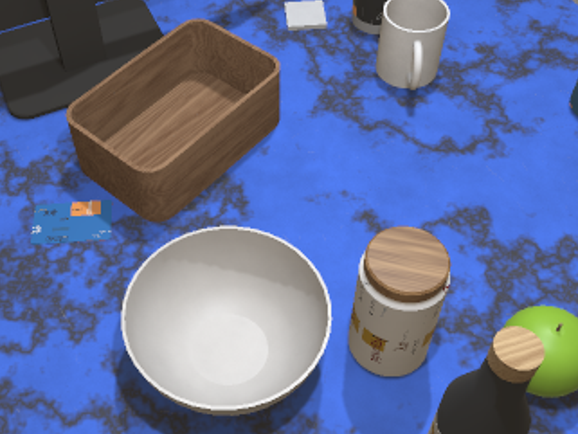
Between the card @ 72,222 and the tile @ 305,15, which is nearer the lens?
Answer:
The card
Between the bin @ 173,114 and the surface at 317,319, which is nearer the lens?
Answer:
The surface at 317,319
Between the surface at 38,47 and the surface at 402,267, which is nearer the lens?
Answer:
The surface at 402,267
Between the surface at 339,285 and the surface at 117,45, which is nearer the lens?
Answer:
The surface at 339,285
